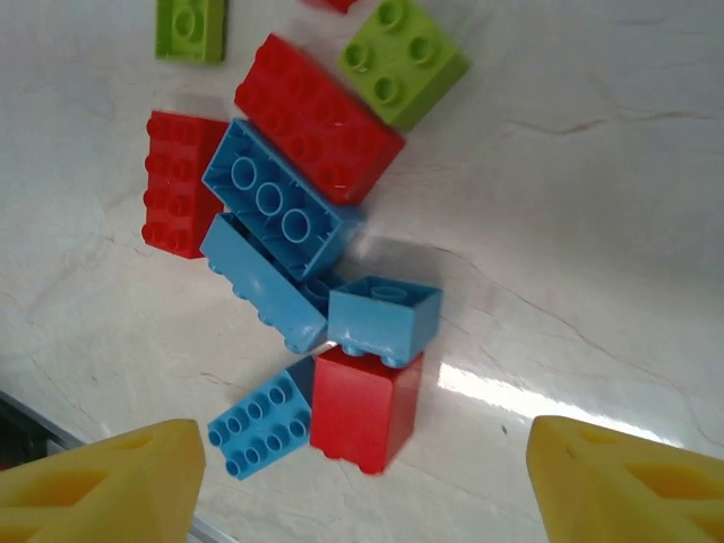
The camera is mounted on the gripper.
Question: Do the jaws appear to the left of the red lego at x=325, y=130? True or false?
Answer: false

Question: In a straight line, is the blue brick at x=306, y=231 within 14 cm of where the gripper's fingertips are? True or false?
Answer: true

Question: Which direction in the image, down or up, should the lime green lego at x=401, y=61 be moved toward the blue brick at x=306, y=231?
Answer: down

